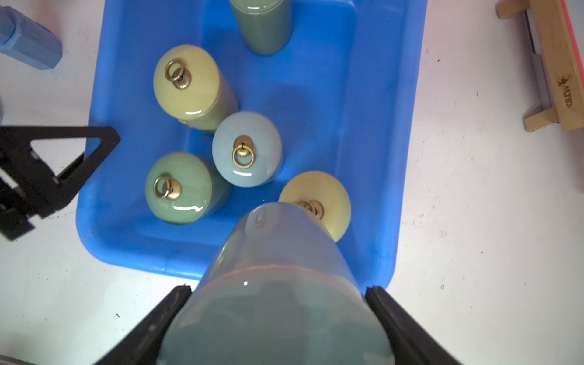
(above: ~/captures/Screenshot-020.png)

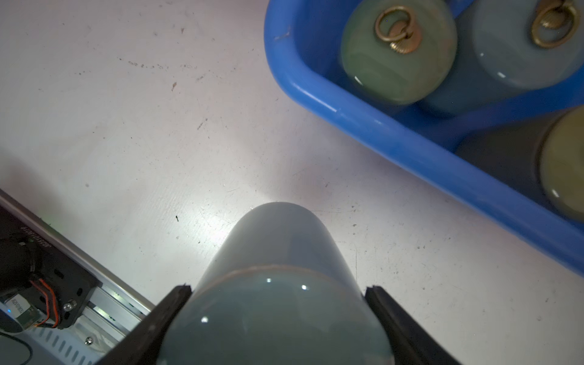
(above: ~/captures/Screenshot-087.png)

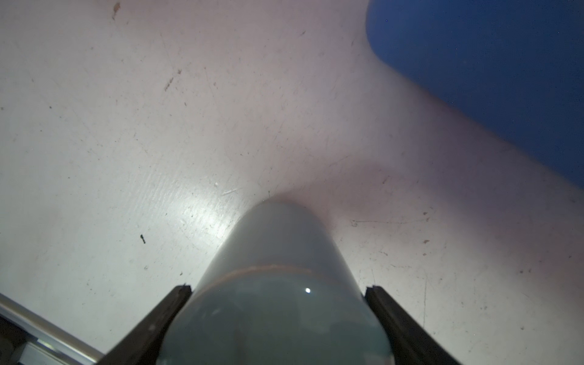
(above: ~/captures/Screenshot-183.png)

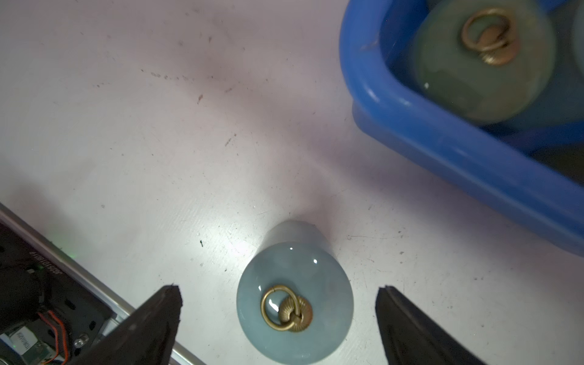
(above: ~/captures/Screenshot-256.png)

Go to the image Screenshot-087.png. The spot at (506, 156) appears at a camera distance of 16.1 centimeters.
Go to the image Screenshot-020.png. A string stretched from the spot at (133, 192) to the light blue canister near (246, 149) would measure 14.7 centimeters.
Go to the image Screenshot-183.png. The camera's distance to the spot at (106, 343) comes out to 17.5 centimeters.
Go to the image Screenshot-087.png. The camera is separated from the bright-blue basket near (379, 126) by 11.4 centimeters.
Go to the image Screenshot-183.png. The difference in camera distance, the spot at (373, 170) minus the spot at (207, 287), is 8.6 centimeters.
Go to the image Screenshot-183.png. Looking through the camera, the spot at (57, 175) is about 15.7 centimeters away.
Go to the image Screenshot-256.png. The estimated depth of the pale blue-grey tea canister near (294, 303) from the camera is 12.5 centimeters.
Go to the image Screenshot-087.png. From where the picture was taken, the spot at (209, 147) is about 25.2 centimeters away.
